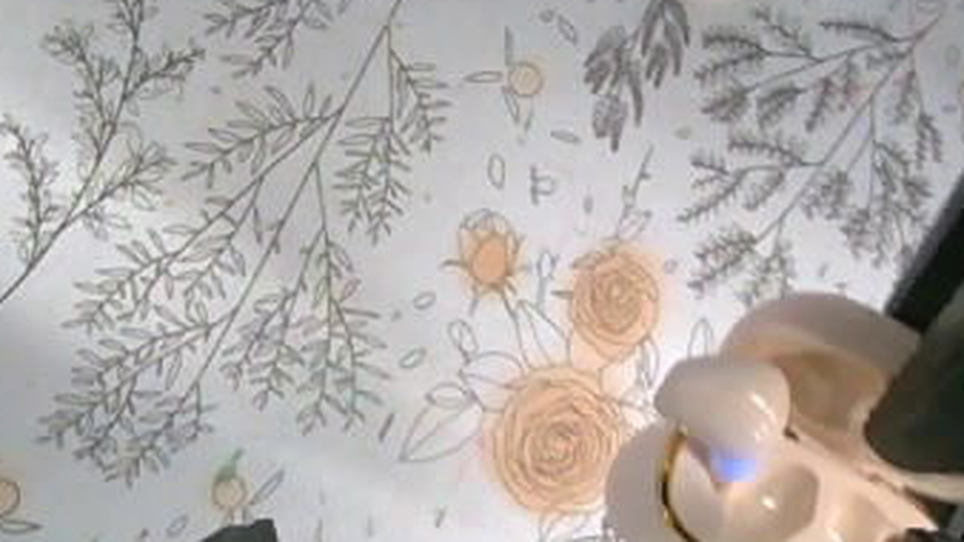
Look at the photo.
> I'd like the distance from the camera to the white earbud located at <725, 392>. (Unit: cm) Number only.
16.7
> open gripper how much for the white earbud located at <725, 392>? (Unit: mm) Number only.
15
